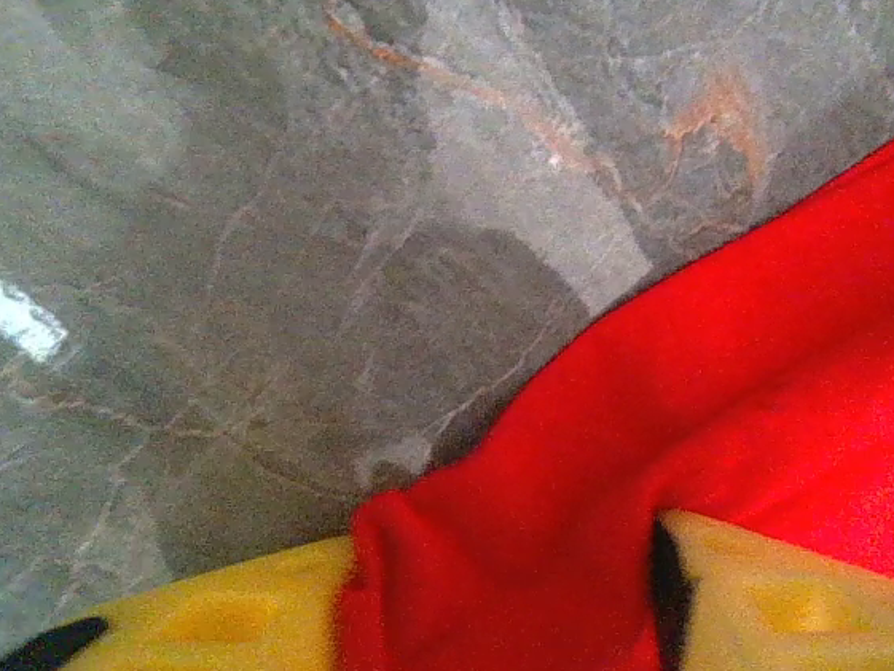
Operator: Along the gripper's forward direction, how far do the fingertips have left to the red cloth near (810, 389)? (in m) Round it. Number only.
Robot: 0.01
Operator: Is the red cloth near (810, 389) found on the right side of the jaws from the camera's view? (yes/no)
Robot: Yes.
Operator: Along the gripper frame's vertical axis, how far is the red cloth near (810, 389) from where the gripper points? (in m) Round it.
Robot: up 0.02
